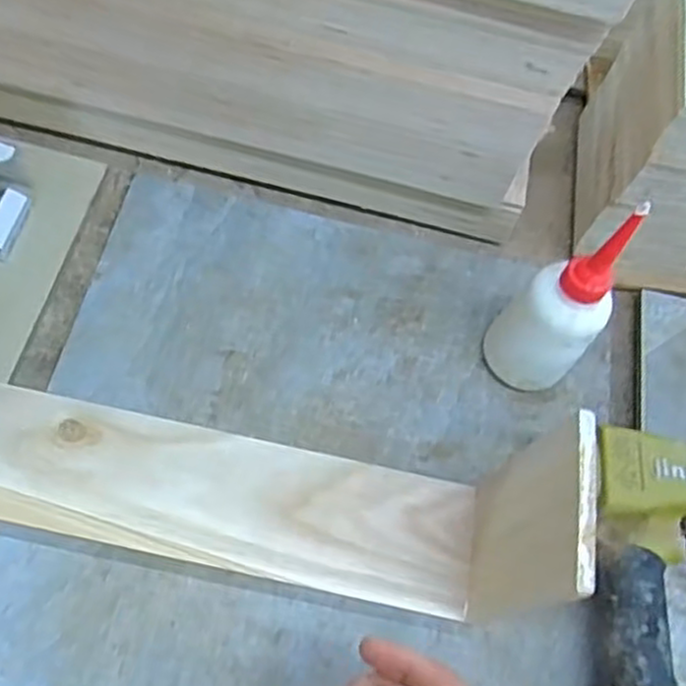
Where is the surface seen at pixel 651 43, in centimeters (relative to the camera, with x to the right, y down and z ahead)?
(22.0, -21.5, 55.1)

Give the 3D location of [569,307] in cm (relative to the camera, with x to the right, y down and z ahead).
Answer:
(14.2, -2.2, 47.5)

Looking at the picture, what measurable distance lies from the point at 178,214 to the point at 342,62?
0.19 metres

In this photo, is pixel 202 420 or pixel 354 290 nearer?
pixel 202 420

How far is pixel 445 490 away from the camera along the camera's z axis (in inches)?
19.68

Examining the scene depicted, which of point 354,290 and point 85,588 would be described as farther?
point 354,290

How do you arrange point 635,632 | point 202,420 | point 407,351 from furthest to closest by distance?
point 407,351 > point 202,420 > point 635,632

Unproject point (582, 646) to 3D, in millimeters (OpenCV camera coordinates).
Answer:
(150, 192, 470)

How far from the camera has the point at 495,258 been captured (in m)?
0.62

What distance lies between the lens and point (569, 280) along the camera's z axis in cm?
47.1

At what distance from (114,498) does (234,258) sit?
0.679ft

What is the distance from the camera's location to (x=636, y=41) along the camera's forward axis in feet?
1.92

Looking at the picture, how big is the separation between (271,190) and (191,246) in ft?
0.31

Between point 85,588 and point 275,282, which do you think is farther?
point 275,282

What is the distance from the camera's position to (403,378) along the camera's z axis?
54.3 centimetres

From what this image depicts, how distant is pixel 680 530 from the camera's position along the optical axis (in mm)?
476

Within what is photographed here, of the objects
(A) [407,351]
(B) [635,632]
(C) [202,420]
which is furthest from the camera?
(A) [407,351]

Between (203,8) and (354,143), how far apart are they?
139 mm

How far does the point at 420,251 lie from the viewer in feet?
1.97

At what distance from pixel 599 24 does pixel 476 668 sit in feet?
1.26

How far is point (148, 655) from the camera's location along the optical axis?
0.43 meters

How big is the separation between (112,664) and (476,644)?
22.6cm

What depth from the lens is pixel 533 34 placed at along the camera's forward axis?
43.7cm
